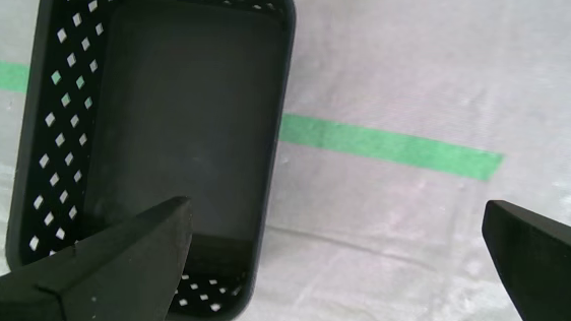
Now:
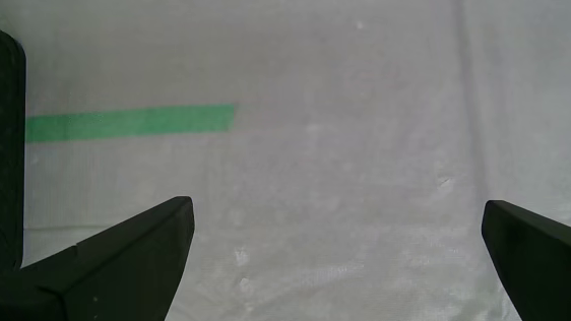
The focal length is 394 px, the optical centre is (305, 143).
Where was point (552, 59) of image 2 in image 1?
out of view
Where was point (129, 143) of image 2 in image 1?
[384, 168]
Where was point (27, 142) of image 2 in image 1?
[280, 139]
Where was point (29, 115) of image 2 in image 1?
[286, 111]
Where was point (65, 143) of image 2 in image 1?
[319, 151]
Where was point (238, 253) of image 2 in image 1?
[467, 301]
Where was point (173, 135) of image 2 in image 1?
[430, 171]
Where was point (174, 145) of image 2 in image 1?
[429, 181]
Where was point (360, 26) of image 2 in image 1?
out of view
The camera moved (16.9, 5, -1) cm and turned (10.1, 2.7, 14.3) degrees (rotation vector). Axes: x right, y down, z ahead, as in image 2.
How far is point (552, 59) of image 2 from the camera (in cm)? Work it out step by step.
In image 1: out of view, so can't triangulate
Depth ≈ 27.6 cm
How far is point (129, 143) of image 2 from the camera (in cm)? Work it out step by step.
In image 1: (384, 168)
Lens distortion: small
With the camera's turn undone = (384, 168) rotated by (-10.1, -2.7, -14.3) degrees = (379, 219)
Shift in x = 379 - 129 = 250 px
Pixels from centre = 379 - 305 = 74 px
Depth = (focal length * move right - pixels from centre * move ahead) / shift = (394 * 16.9 - 74 * (-1)) / 250 = (6658.6 - (-74)) / 250 = 6732.6 / 250 = 26.9 cm
